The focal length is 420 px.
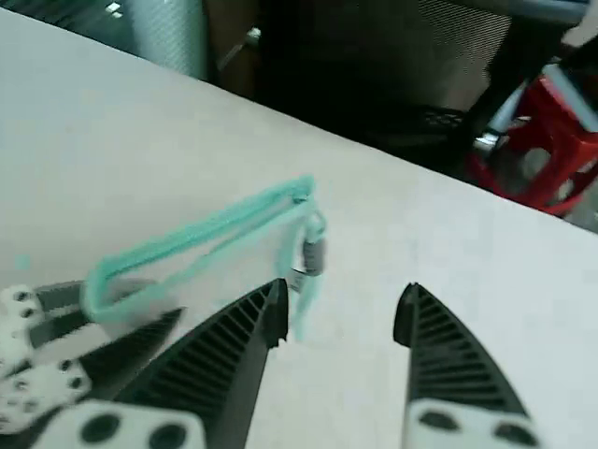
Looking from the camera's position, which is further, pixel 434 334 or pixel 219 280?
pixel 219 280

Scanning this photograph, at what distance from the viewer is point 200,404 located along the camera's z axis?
0.287ft

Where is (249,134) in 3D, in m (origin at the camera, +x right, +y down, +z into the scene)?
(-0.067, -0.105, 0.488)

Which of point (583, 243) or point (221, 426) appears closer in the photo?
point (221, 426)

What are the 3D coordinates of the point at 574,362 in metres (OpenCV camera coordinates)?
(0.264, 0.136, 0.418)

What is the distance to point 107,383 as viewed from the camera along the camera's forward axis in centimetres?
20.4

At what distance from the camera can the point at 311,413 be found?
1.163ft

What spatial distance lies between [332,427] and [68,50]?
518mm

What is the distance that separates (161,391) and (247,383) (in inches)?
1.03

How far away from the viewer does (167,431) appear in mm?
77

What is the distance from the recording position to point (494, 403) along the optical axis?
0.081 m

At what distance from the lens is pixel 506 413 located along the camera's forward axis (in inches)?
3.01

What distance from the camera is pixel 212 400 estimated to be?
89 millimetres

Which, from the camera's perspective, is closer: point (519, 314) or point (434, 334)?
point (434, 334)

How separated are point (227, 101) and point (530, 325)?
415mm

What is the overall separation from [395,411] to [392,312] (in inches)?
3.43

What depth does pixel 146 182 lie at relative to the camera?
43.7 centimetres
